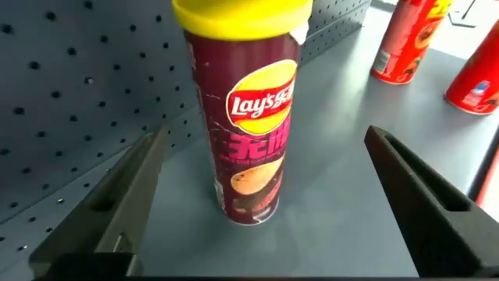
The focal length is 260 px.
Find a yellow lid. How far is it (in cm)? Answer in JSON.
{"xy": [226, 19], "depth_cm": 11.3}
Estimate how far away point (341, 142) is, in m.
0.340
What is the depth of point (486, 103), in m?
0.354
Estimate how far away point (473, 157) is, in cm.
31.3
